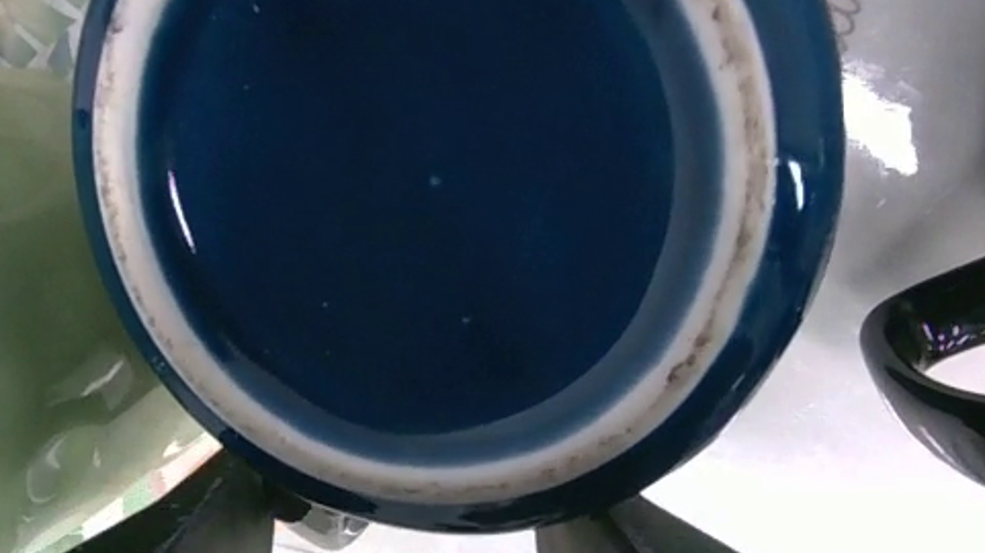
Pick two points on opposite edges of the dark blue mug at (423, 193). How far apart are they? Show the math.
Actual span ≈ 7.8 cm
Endpoints: (82, 193), (838, 193)
Span in pixels = 838 - 82 = 756 px
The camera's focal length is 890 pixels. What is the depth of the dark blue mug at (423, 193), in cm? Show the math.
Depth = focal length × actual span / span in pixels = 890 × 7.8 / 756 = 9.2 cm
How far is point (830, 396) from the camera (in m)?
0.165
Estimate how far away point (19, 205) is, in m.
0.128
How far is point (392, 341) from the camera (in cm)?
9.6
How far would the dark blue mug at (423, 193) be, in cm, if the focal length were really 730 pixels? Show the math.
Depth = focal length × actual span / span in pixels = 730 × 7.8 / 756 = 7.5 cm
